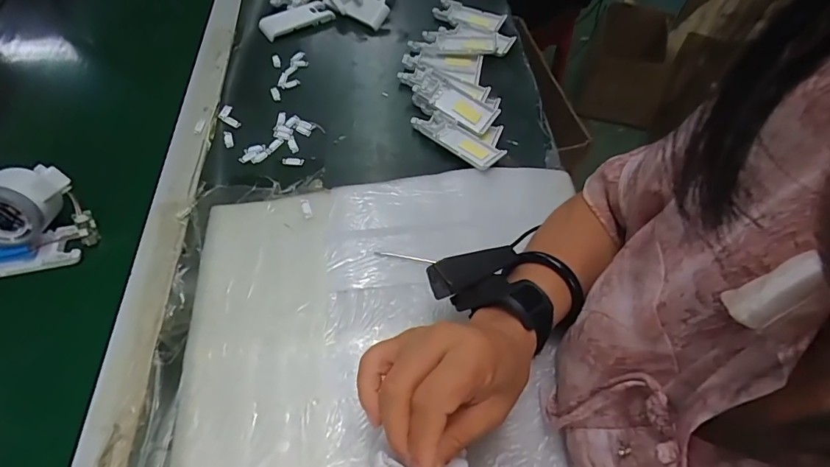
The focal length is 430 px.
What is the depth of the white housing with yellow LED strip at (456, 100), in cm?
53.5
